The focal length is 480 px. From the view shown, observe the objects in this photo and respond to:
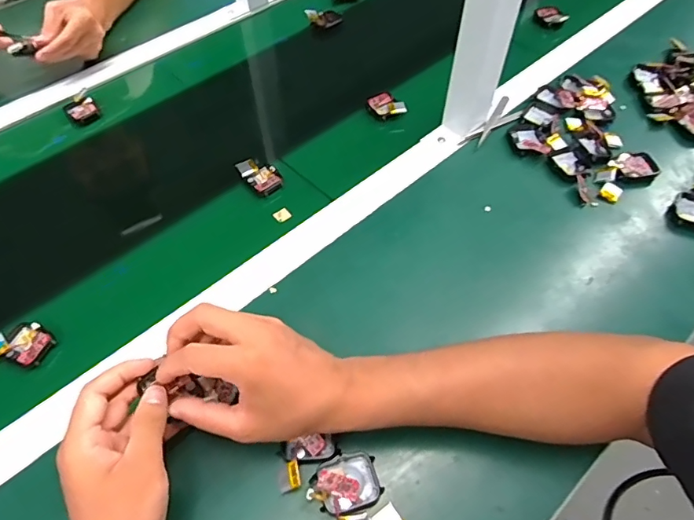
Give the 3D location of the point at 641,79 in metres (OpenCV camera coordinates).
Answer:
(0.375, -0.230, 0.620)

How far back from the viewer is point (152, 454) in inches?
11.84

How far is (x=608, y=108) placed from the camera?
58.9 centimetres

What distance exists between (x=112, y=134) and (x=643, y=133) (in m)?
0.920

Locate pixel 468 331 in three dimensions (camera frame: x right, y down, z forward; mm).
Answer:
(113, 67, 449)

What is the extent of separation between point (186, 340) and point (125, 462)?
85mm

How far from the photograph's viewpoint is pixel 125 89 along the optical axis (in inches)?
28.67

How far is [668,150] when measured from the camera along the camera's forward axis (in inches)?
22.07

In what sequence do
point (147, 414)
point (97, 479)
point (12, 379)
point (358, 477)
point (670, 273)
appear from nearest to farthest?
point (97, 479), point (147, 414), point (358, 477), point (12, 379), point (670, 273)

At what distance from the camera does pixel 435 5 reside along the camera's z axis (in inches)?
23.26

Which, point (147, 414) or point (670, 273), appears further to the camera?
point (670, 273)

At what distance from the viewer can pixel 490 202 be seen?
521 millimetres

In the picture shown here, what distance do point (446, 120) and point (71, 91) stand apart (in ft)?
1.621

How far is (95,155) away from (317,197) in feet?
2.175

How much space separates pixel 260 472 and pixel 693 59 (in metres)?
0.717

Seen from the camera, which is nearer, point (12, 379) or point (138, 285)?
point (12, 379)

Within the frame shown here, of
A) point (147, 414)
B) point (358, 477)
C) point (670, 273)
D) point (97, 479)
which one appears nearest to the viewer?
point (97, 479)

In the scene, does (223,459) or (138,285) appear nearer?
(223,459)

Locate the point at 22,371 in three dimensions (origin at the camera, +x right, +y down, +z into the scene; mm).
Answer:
(-289, 99, 414)

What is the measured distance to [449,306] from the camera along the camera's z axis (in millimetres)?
464

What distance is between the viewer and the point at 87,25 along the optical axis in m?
0.625

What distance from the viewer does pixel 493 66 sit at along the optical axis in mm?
514

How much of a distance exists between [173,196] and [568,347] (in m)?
0.875
